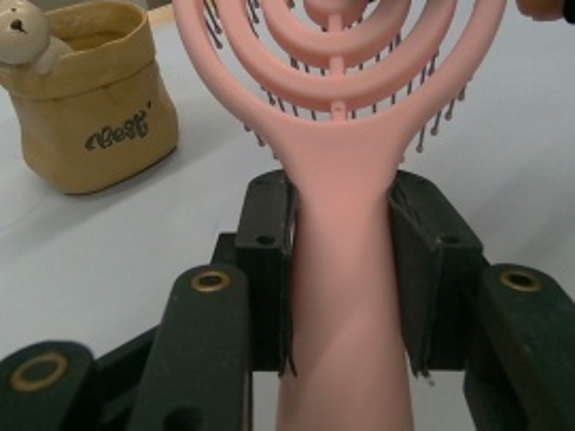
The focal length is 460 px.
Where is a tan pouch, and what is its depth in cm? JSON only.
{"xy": [96, 111], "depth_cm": 22.3}
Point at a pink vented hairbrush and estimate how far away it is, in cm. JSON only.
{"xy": [355, 77], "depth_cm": 8.6}
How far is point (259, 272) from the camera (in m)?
0.071
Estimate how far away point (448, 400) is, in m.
0.160
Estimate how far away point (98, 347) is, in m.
0.183
